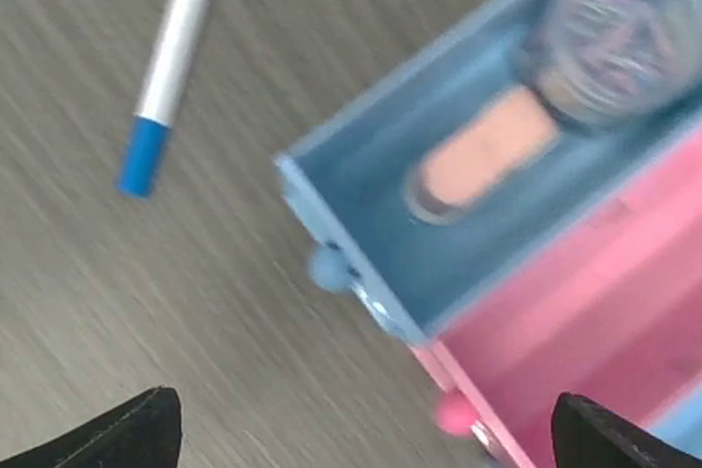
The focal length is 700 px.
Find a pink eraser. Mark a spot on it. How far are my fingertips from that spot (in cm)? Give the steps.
Where the fingertips would meet: pixel (362, 409), depth ≈ 14.9 cm
Pink eraser: pixel (489, 157), depth ≈ 25.7 cm
Forward = object depth − fingertip depth = 25.7 − 14.9 = 10.8 cm
Right of the fingertips ≈ 4.5 cm
Down from the fingertips ≈ -8.0 cm
Total distance = √(forward² + right² + down²) = √(10.8² + 4.5² + (-8.0)²) = 14.2 cm
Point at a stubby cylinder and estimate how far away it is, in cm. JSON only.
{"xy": [614, 15], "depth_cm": 25.6}
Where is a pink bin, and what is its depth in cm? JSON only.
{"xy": [694, 255], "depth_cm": 31.3}
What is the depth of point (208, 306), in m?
0.290
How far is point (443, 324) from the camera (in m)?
0.227
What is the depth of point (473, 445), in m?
0.312
